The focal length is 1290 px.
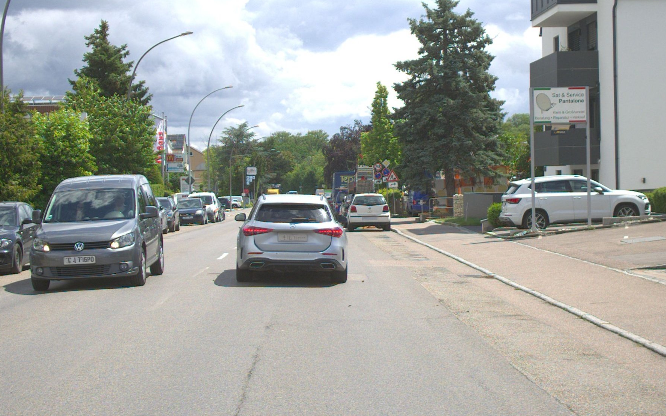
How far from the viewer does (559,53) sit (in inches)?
2194

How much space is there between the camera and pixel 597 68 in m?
46.8

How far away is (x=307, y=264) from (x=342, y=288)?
2.91 ft

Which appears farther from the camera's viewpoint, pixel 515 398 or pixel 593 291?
pixel 593 291

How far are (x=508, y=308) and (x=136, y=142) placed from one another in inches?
1961

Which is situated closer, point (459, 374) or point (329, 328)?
point (459, 374)

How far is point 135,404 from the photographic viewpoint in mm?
9267

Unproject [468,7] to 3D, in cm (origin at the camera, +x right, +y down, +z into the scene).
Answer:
(697, -1028, 6637)

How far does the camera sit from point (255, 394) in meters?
9.72

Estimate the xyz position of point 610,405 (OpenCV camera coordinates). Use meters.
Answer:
(2.01, 1.42, 9.33)

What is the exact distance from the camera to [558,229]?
120 ft

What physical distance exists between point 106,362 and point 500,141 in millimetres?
53659

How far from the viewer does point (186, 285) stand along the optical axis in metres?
19.8

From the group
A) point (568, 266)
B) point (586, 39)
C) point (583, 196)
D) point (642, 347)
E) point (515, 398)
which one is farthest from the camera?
point (586, 39)

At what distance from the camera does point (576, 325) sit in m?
14.8

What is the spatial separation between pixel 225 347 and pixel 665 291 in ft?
26.9

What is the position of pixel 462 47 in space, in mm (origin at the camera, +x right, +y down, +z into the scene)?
(6625, -8127, 65776)

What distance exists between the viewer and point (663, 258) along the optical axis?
24.3 m

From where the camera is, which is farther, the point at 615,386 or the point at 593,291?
the point at 593,291

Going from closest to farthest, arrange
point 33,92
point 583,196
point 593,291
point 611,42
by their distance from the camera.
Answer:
point 593,291, point 583,196, point 33,92, point 611,42

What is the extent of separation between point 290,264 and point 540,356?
27.1ft

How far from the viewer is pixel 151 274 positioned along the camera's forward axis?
817 inches

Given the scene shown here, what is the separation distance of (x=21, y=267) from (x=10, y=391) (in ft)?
49.5
